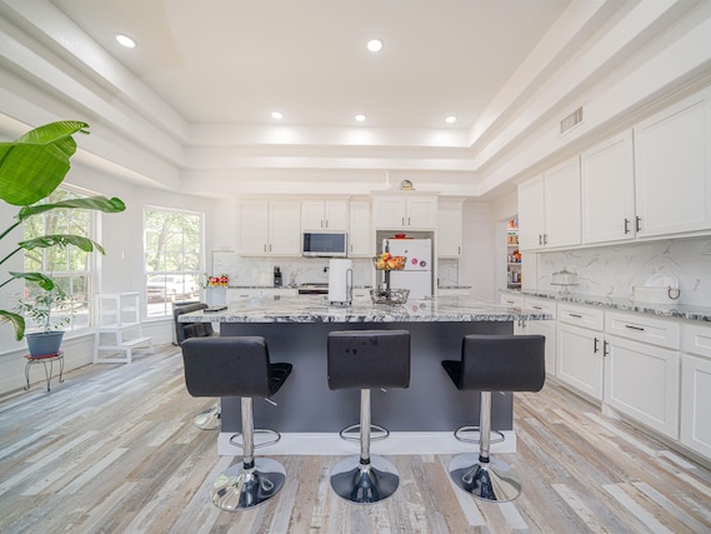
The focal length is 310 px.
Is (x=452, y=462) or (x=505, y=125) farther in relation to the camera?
(x=505, y=125)

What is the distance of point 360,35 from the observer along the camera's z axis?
106 inches

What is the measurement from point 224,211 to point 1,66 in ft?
10.2

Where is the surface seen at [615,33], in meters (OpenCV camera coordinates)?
(1.87, -1.68, 2.08)

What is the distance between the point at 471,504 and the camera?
1529 millimetres

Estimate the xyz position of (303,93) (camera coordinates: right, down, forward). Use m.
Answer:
(-0.59, -2.02, 3.59)

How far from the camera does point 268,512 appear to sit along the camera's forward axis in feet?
5.08

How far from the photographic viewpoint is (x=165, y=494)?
1698 millimetres

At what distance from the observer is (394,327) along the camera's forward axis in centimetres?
198

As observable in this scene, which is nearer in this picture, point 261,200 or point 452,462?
point 452,462

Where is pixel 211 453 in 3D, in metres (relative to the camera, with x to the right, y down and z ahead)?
(-0.93, 1.22, 2.07)

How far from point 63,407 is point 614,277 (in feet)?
17.0

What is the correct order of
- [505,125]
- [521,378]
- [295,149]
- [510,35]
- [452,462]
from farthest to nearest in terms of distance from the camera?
[295,149] > [505,125] > [510,35] > [452,462] > [521,378]

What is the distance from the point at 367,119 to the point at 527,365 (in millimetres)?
3756

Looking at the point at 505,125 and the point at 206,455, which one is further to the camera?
the point at 505,125

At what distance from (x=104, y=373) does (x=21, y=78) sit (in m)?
2.92

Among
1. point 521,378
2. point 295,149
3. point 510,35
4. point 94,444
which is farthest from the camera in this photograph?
point 295,149

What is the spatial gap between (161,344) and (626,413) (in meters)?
5.72

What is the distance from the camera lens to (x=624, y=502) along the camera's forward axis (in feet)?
4.92

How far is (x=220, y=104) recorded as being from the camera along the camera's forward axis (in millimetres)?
3934

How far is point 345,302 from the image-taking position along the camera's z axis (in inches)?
80.9

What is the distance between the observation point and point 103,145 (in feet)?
11.3

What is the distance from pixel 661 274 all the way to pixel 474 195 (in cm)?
284
